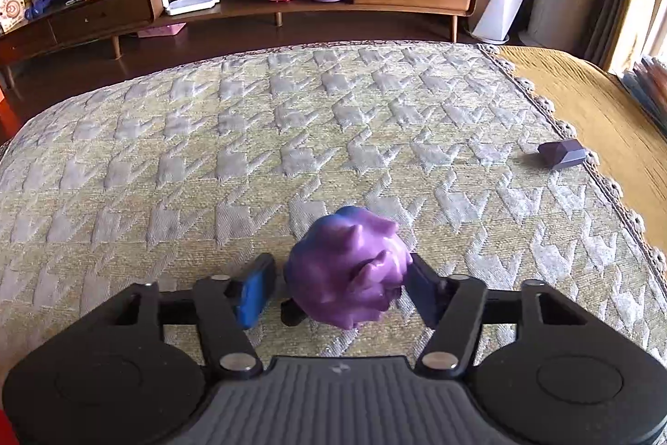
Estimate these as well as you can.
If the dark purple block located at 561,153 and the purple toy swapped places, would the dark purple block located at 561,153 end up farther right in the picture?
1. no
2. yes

1.

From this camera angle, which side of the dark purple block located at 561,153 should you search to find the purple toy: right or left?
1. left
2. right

1.

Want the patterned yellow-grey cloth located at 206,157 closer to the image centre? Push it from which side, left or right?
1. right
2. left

2.

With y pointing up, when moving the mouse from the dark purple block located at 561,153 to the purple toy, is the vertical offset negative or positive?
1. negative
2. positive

1.

